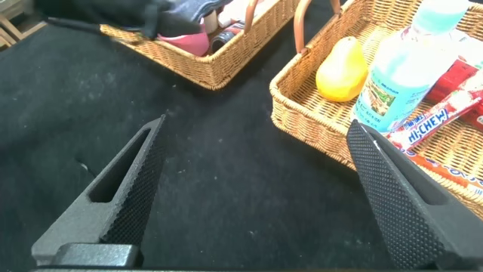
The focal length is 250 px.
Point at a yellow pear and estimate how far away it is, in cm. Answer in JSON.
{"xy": [341, 75], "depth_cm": 33.2}
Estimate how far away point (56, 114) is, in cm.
45.7
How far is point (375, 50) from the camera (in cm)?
42.5
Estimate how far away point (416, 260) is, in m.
0.077
